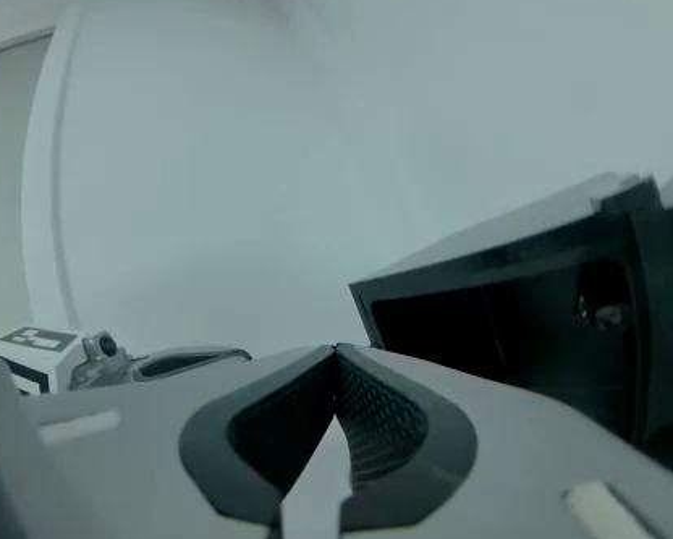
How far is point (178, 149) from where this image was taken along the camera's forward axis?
554 mm

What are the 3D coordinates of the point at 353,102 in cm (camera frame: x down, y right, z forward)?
(-59.6, 6.1, 75.1)

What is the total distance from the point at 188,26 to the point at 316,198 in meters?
0.906

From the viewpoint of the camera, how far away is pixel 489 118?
0.469 meters

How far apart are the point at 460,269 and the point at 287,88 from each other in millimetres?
904

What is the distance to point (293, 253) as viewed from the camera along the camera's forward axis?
66.4cm

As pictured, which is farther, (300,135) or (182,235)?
(300,135)

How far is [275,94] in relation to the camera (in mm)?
723

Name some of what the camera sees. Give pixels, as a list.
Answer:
- pale strip (295, 518)

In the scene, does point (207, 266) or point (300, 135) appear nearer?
point (207, 266)

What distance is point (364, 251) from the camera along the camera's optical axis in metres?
0.776

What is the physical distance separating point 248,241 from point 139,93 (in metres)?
0.597

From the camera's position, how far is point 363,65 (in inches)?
26.09

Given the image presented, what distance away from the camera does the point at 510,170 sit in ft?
1.601

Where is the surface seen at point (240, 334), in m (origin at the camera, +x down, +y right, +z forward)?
(0.160, -0.230, 0.569)

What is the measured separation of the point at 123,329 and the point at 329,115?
0.933 meters

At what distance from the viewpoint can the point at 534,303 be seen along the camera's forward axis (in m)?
0.436

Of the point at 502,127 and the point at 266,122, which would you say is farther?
the point at 266,122
